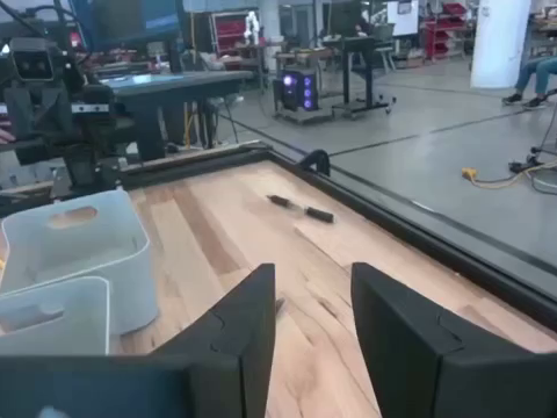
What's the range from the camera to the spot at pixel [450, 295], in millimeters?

371 mm

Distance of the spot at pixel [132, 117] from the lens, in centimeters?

107.7 cm

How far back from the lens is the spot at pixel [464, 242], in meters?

2.079 m

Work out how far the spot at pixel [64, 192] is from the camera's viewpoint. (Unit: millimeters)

669 mm

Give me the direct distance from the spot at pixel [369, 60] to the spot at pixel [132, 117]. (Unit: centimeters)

431.8 cm

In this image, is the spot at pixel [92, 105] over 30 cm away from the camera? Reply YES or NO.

YES

